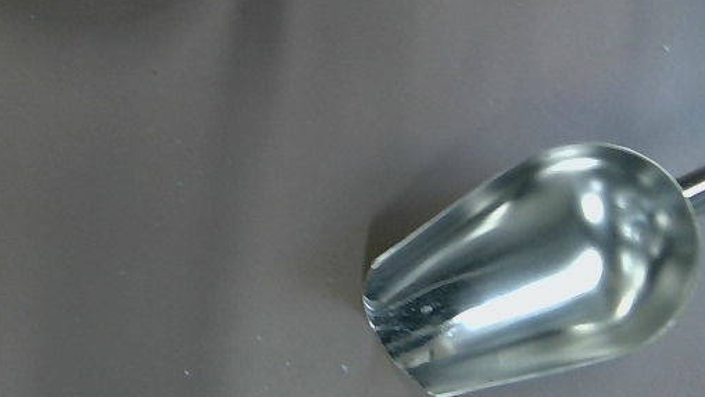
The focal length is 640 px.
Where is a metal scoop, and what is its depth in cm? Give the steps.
Pixel: (559, 267)
Edge pixels: (556, 149), (608, 358)
Apparent span = √((608 - 556)² + (358 - 149)²) = 215 px
True span ≈ 9.7 cm
Distance from the camera = focal length × true span / apparent span = 640 × 9.7 / 215 = 28.9 cm
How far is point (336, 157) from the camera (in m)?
0.31
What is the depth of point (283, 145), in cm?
31.0
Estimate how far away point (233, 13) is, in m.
0.31
